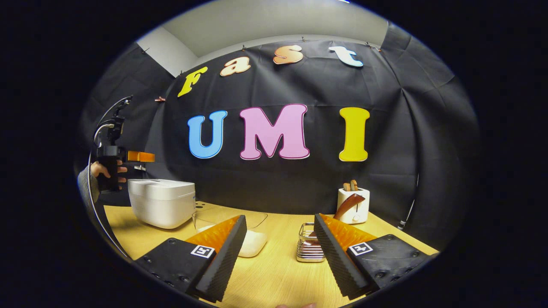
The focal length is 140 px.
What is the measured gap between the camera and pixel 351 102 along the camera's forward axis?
23.70 inches

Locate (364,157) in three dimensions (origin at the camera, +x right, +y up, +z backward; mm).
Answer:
(468, 5, -606)

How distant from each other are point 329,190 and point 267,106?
2.011 ft

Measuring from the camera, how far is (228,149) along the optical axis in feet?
2.480

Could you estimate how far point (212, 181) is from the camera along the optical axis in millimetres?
799

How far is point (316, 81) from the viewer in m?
0.651

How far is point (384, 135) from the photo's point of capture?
0.558m

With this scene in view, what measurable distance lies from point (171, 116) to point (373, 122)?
57.03 inches

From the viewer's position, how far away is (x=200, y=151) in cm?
77.4

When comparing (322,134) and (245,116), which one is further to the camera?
(245,116)

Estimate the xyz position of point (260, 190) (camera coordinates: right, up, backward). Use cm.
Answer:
(-8.4, -20.9, -75.1)

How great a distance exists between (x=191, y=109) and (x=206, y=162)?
0.465 metres

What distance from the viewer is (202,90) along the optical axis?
79.9 centimetres

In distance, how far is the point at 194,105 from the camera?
31.44 inches

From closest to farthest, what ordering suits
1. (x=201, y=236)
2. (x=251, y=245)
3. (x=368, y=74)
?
1. (x=201, y=236)
2. (x=251, y=245)
3. (x=368, y=74)

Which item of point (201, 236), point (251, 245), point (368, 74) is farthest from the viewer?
point (368, 74)

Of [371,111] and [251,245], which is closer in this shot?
[251,245]

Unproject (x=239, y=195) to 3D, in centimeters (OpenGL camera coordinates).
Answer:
(-21.7, -26.0, -78.2)

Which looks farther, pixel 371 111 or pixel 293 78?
pixel 293 78

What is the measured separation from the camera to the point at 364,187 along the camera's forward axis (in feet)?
2.002

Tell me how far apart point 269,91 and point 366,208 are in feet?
2.773

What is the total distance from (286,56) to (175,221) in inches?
47.53

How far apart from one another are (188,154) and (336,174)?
93.3 cm
